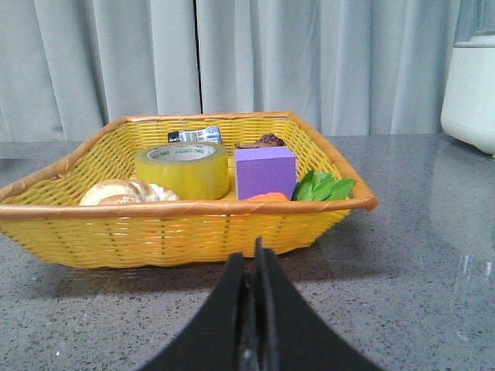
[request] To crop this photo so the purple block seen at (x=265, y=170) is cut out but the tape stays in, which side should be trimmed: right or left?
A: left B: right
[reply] B
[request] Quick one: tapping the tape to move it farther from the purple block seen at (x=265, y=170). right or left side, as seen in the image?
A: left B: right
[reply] B
